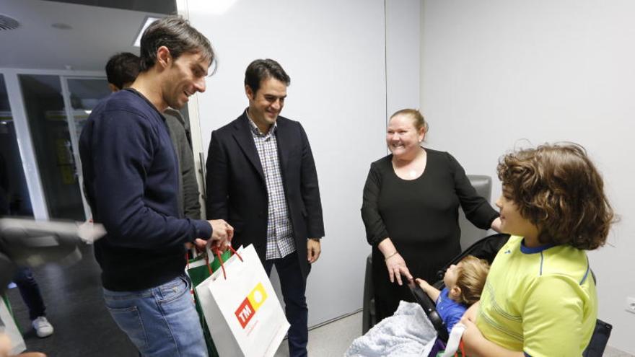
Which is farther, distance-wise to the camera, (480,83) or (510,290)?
(480,83)

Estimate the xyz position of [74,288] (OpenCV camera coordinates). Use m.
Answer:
(-2.23, 1.01, 2.85)

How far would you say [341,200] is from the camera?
218 cm

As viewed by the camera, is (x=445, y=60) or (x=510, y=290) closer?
(x=510, y=290)

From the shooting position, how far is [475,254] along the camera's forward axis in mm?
1153

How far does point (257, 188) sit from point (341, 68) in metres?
1.11

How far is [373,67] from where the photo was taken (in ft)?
7.31

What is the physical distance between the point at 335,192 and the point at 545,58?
1480 mm

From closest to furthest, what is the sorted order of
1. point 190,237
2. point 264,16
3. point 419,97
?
point 190,237
point 264,16
point 419,97

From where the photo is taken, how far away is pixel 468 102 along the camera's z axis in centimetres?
223

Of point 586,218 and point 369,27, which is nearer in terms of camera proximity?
point 586,218

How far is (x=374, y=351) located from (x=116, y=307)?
0.84 metres

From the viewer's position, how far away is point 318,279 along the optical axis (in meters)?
2.14

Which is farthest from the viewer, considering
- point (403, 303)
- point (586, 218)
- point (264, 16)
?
point (264, 16)

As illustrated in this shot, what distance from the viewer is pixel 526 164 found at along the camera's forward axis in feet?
2.29

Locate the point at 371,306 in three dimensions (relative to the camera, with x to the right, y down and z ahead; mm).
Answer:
(291, 692, 1679)

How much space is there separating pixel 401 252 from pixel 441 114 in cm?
142

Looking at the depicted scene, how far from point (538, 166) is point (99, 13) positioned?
339 cm

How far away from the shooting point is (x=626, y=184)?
5.26 ft

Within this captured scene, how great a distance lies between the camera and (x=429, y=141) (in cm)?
255

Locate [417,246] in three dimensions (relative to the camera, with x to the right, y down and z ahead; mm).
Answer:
(454, 308, 1408)

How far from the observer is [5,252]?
55 cm

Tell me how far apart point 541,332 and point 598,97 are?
161cm
